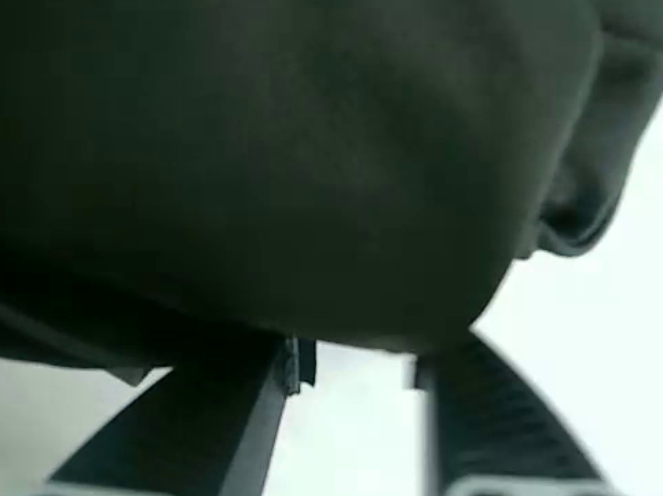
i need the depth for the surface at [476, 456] Estimated at 86 mm.
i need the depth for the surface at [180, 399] Estimated at 102 mm.
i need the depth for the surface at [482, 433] Estimated at 91 mm.
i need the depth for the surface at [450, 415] Estimated at 95 mm.
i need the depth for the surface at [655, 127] Estimated at 98 mm.
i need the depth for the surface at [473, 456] Estimated at 86 mm.
